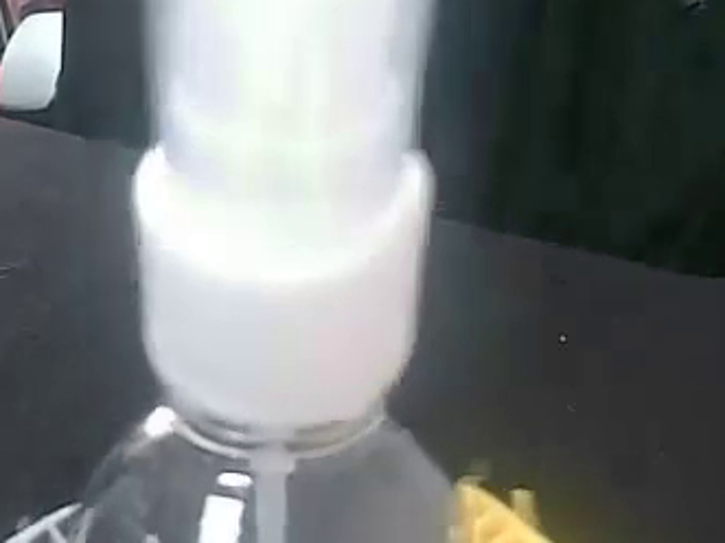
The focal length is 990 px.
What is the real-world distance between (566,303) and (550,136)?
0.694ft

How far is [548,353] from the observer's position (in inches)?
12.50

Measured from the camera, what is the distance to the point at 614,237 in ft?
1.845

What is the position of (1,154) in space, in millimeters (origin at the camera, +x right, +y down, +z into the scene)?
(-141, -46, 380)

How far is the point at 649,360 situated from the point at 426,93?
24.4cm

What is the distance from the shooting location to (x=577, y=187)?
21.71 inches

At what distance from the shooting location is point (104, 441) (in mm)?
241

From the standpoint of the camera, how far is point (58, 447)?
0.236 meters

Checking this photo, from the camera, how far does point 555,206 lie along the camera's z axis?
557 mm

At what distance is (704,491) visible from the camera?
0.886 feet

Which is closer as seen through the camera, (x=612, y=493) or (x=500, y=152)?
(x=612, y=493)

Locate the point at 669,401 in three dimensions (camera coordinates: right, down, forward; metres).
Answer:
(0.089, 0.039, 0.304)

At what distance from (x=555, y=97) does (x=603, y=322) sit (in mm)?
219

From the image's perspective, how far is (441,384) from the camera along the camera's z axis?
0.292m

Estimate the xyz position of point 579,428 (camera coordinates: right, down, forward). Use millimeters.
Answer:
(60, 44, 285)

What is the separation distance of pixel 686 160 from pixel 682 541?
333 millimetres

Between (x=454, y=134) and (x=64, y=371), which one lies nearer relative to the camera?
(x=64, y=371)

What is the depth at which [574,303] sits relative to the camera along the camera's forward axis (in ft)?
1.143

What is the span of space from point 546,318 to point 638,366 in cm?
3.3

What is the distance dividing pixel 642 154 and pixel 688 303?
0.196 meters
